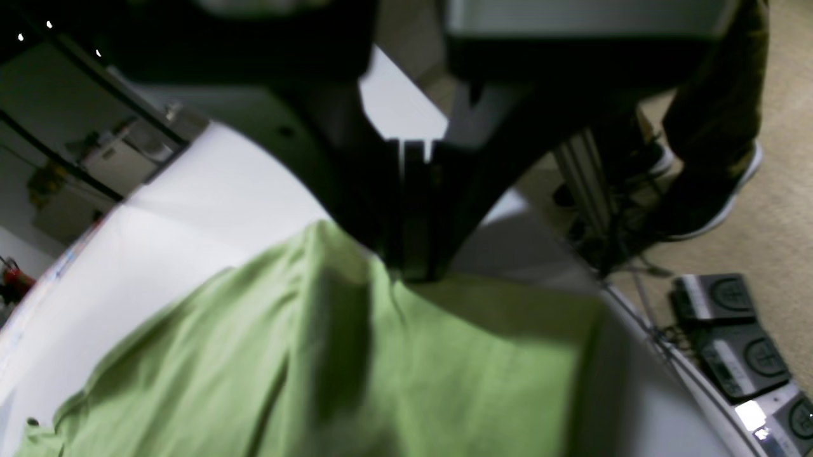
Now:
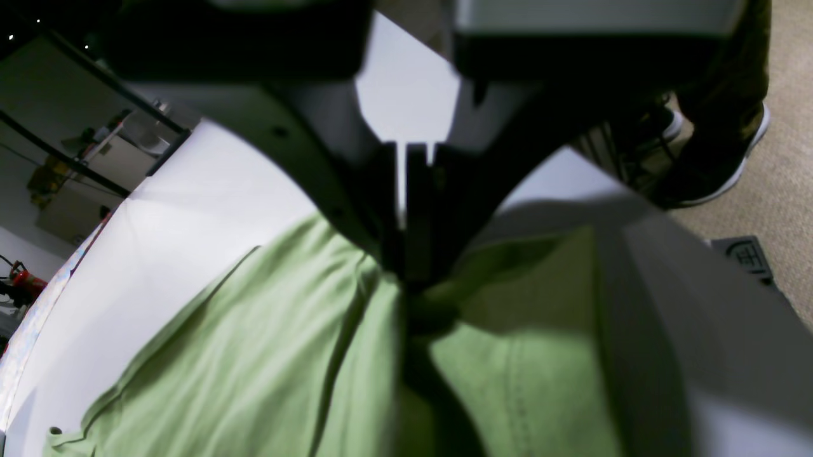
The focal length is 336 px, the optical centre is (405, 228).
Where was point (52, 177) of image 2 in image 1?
[52, 178]
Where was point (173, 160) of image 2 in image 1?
[170, 171]
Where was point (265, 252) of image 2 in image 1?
[235, 274]
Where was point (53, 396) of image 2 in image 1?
[28, 398]
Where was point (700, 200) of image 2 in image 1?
[688, 235]
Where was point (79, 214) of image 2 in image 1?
[75, 216]
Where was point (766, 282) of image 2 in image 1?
[748, 321]
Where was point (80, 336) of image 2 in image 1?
[59, 340]
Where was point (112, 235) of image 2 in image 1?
[100, 241]
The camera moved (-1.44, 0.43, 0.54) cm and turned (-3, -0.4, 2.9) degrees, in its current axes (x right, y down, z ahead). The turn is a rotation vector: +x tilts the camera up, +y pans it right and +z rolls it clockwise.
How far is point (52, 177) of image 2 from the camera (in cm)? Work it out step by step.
Same point in image 1: (52, 178)
Lens distortion: small
With the camera's turn undone = (52, 178) rotated by (3, 0.4, -2.9) degrees = (52, 178)
Shift in y = 178 - 177 = 1 px, too small to triangulate
Depth by eye ≈ 304.9 cm
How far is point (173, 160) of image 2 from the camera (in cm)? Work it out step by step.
Same point in image 1: (170, 171)
Lens distortion: small
With the camera's turn undone = (170, 171) rotated by (3, 0.4, -2.9) degrees = (168, 165)
Shift in x = 168 - 173 = -5 px, too small to triangulate
Depth by eye ≈ 71.9 cm
